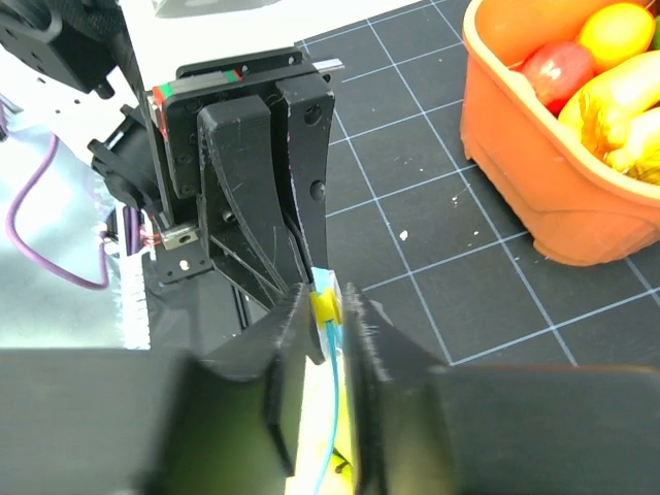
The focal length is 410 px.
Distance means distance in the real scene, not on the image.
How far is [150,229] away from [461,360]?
39.1cm

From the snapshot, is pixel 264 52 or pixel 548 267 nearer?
pixel 264 52

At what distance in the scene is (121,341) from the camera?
0.44 meters

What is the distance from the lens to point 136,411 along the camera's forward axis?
31 mm

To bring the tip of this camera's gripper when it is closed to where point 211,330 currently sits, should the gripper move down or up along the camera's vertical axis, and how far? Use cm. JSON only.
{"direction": "down", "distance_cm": 7.2}

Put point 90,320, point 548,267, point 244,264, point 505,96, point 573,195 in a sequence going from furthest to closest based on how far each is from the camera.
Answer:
point 90,320
point 548,267
point 505,96
point 573,195
point 244,264

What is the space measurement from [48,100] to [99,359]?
41.0 cm

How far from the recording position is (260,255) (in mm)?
167

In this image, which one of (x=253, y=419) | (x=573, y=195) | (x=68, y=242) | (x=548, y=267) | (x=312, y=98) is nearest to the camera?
(x=253, y=419)

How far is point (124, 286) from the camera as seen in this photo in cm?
47.5

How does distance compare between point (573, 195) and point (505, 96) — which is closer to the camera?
point (573, 195)

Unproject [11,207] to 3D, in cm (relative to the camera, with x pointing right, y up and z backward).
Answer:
(-28.3, 3.5, -35.4)

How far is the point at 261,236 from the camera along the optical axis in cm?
16.3

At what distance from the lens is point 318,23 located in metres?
0.64

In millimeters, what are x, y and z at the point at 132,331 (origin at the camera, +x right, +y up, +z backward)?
(-222, -94, -447)

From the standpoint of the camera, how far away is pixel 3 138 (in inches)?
24.27

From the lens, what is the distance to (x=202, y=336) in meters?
0.43

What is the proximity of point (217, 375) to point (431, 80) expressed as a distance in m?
0.59

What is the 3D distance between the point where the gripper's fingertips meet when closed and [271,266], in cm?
3.1

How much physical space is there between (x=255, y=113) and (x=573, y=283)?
1.310ft

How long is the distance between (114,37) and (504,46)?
0.40 meters

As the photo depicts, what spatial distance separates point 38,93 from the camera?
0.34 metres

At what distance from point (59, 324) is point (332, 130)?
0.41m

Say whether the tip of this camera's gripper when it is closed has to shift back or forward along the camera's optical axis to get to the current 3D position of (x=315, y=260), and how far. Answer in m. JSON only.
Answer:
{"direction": "forward", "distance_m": 0.028}

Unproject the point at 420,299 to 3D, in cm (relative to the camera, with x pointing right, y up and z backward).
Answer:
(9.4, -5.5, -42.7)

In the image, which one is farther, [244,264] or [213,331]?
[213,331]

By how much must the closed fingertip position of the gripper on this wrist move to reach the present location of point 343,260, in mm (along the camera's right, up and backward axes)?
(17, 3, -308)
